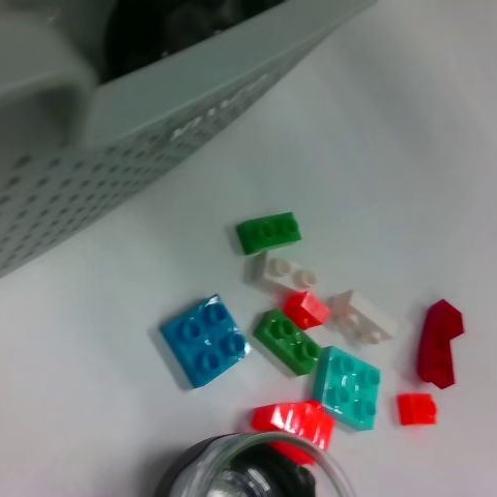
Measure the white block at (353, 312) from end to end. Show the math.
Physical size ≈ 3.3 cm
Edge pixels: (333, 297), (386, 338)
Apparent size = √((386 − 333)² + (338 − 297)²) = 67 px
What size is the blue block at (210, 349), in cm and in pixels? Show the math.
Physical size ≈ 3.0 cm
Edge pixels: (187, 311), (224, 370)
Apparent size = √((224 − 187)² + (370 − 311)²) = 70 px
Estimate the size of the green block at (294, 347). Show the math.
Physical size ≈ 3.3 cm
Edge pixels: (262, 319), (314, 366)
Apparent size = √((314 − 262)² + (366 − 319)²) = 70 px
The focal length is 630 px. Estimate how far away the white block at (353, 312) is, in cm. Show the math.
Depth = focal length × physical size ÷ apparent size = 630 × 3.3 ÷ 67 = 31.0 cm
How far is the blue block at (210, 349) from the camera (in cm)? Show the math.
Depth = focal length × physical size ÷ apparent size = 630 × 3.0 ÷ 70 = 27.0 cm
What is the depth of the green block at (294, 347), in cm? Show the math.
Depth = focal length × physical size ÷ apparent size = 630 × 3.3 ÷ 70 = 29.7 cm
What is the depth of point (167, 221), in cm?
29.7
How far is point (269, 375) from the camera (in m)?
0.296
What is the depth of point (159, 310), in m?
0.281
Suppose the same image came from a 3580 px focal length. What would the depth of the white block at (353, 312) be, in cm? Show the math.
Depth = focal length × physical size ÷ apparent size = 3580 × 3.3 ÷ 67 = 176.3 cm
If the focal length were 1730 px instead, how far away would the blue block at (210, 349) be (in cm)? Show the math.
Depth = focal length × physical size ÷ apparent size = 1730 × 3.0 ÷ 70 = 74.1 cm
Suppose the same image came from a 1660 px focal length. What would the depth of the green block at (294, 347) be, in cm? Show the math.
Depth = focal length × physical size ÷ apparent size = 1660 × 3.3 ÷ 70 = 78.3 cm
